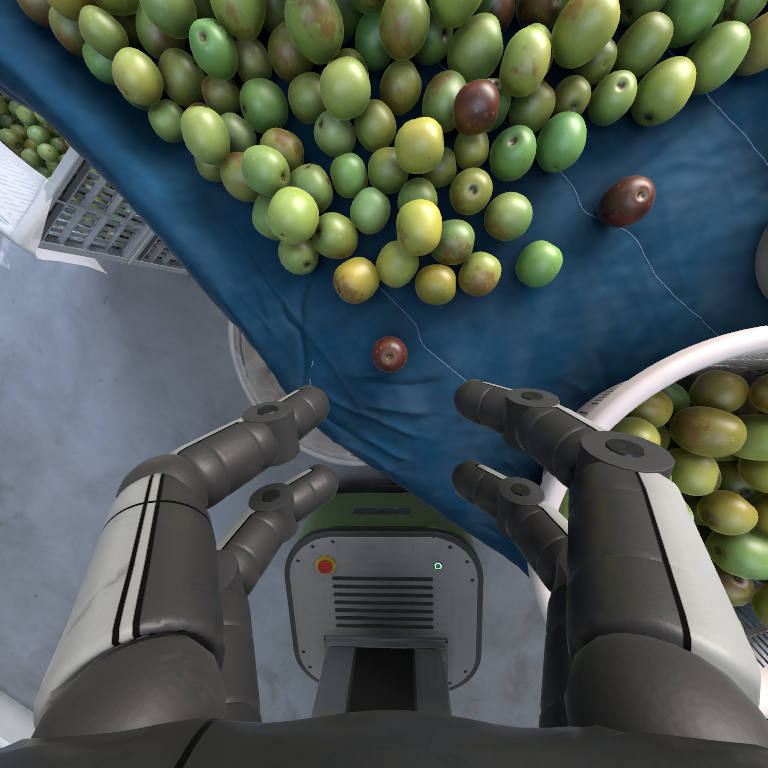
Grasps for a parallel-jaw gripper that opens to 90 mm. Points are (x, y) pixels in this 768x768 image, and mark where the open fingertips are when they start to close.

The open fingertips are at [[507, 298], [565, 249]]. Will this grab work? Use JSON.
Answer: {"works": true}

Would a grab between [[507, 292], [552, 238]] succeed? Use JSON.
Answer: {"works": true}

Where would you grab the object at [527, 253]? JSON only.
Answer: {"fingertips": [[503, 313], [559, 218]]}

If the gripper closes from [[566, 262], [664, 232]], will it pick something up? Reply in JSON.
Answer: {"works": false, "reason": "slips"}

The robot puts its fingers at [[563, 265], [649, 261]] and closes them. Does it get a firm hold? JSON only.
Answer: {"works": false, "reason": "misses"}

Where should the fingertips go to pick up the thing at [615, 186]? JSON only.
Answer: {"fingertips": [[601, 173], [625, 243]]}

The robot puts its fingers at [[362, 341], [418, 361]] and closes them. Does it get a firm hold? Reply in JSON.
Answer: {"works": true}

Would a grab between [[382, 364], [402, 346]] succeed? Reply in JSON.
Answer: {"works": false, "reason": "too_narrow"}

